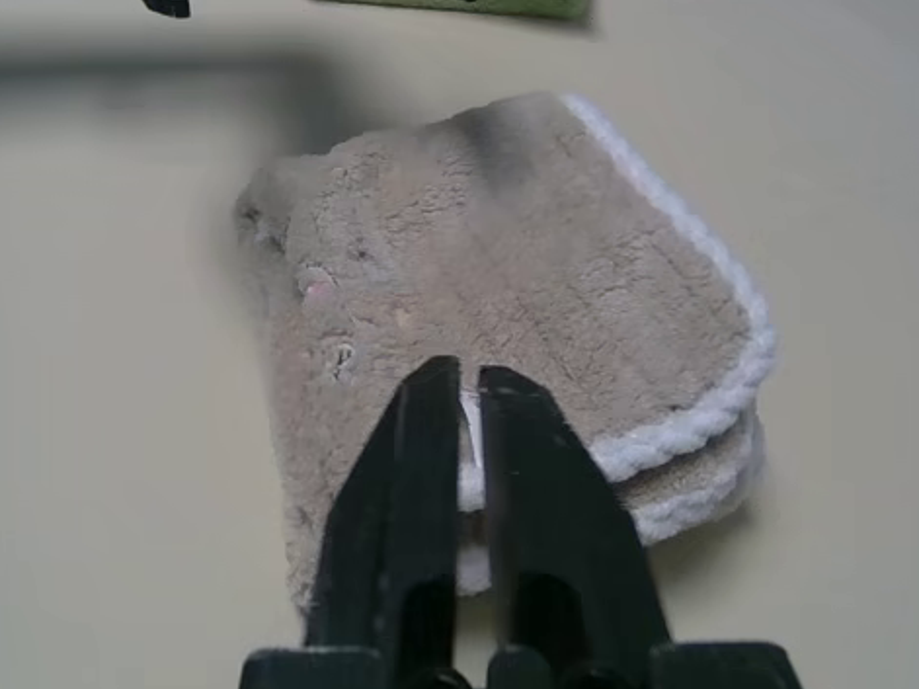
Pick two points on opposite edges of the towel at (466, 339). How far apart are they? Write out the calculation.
Actual size ~ 13.4 cm
Edge pixels: (268, 373), (755, 290)
Size in the image = sqrt((755 - 268)**2 + (373 - 290)**2) = 494 px
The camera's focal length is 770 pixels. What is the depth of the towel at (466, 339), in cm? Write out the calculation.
Distance from the camera = focal length * actual size / size in the image = 770 * 13.4 / 494 = 20.9 cm
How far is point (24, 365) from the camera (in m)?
0.225
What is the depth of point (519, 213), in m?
0.235
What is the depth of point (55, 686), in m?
0.169
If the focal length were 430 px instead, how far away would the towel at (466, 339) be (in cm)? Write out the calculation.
Distance from the camera = focal length * actual size / size in the image = 430 * 13.4 / 494 = 11.7 cm
